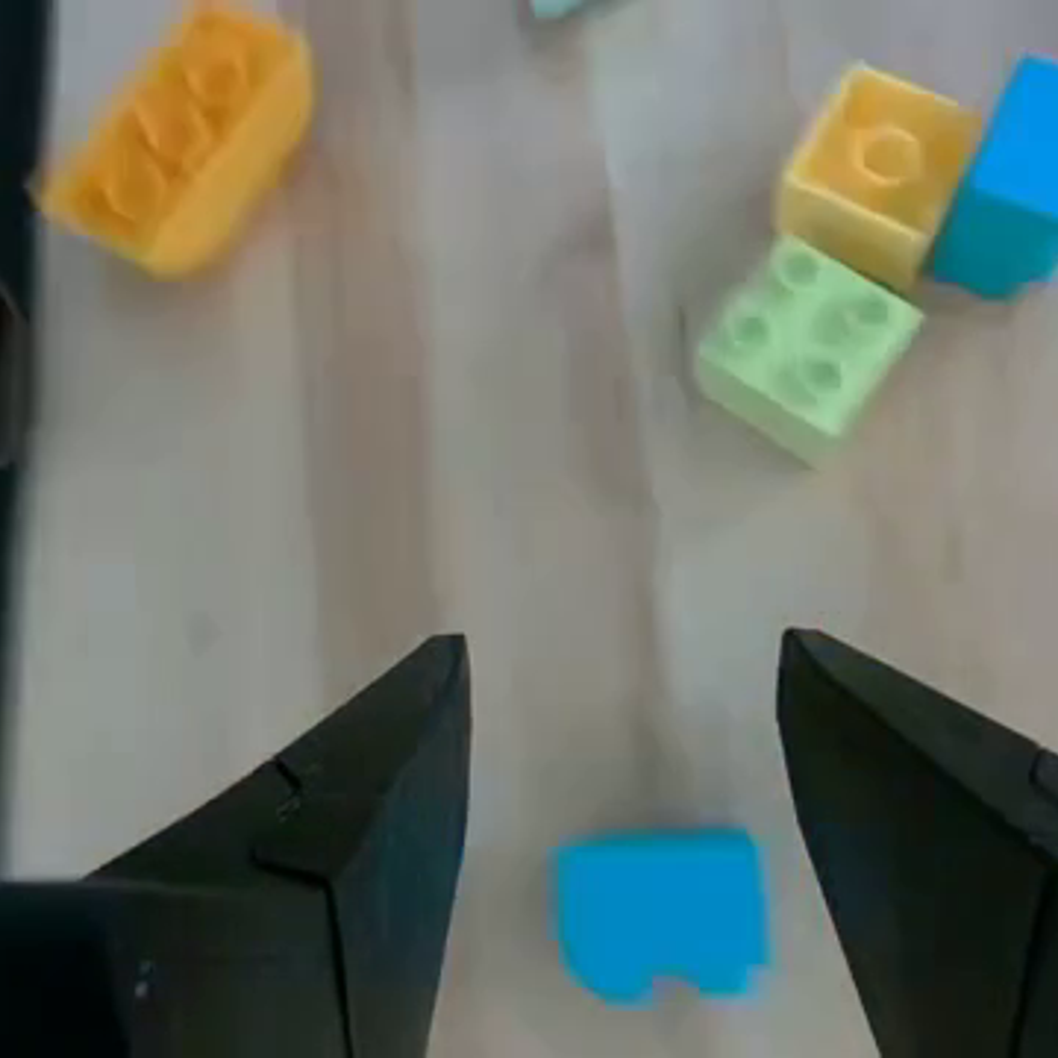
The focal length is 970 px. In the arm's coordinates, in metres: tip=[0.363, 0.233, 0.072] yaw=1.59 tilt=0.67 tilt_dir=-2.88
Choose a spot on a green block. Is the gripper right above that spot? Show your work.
Green block: at (803, 348)
Spot straight below the gripper: (685, 742)
Gap right in the picture ≈ 0.025 m
Gap up in the picture ≈ 0.072 m
Picture right, in the arm's axes = (cos(yaw), sin(yaw)) = (cos(1.59), sin(1.59)) = (-0.019, 1.000)
Picture up, in the arm's axes = (-sin(yaw), cos(yaw)) = (-1.000, -0.019)
Move = gap right × picture right + gap up × picture up = 0.025 × (-0.019, 1.000) + 0.072 × (-1.000, -0.019) = (-0.072, 0.024) m
New position = tip + move = (0.363, 0.233) + (-0.072, 0.024) = (0.291, 0.257) m
Distance to move = √((-0.072)² + 0.024²) = 0.076 m
Lined up (within 0.02 m)? 0.076 ≥ 0.02, so no
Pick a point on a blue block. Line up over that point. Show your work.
Blue block: at (1050, 142)
Spot straight below the gripper: (685, 742)
Gap right in the picture ≈ 0.072 m
Gap up in the picture ≈ 0.105 m
Picture right, in the arm's axes = (cos(yaw), sin(yaw)) = (cos(1.59), sin(1.59)) = (-0.019, 1.000)
Picture up, in the arm's axes = (-sin(yaw), cos(yaw)) = (-1.000, -0.019)
Move = gap right × picture right + gap up × picture up = 0.072 × (-0.019, 1.000) + 0.105 × (-1.000, -0.019) = (-0.106, 0.070) m
New position = tip + move = (0.363, 0.233) + (-0.106, 0.070) = (0.257, 0.303) m
Distance to move = √((-0.106)² + 0.070²) = 0.127 m
Lined up already (within 0.02 m)? 0.127 ≥ 0.02, so no
